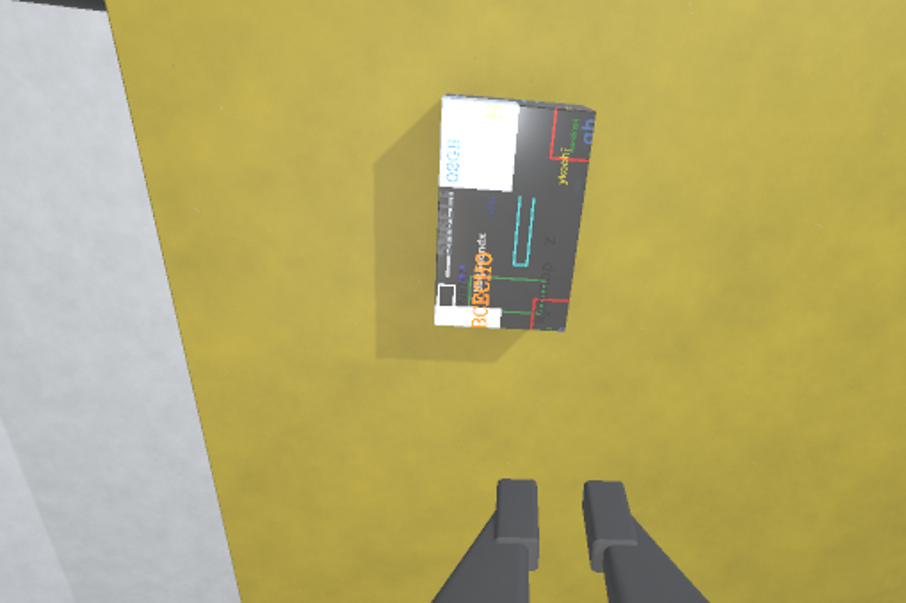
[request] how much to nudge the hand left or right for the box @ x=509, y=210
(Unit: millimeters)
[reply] 14 mm to the left or so.
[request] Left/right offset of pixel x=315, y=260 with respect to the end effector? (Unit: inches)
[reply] Looks like 6.0 in to the left.
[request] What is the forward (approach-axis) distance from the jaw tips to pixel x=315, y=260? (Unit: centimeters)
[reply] Still 26.7 cm.
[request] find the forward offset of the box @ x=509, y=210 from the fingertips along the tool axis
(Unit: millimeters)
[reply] Approximately 230 mm.
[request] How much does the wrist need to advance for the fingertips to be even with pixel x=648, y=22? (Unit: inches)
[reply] Around 11.0 in forward.
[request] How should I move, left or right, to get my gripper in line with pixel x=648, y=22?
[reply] The answer is right.
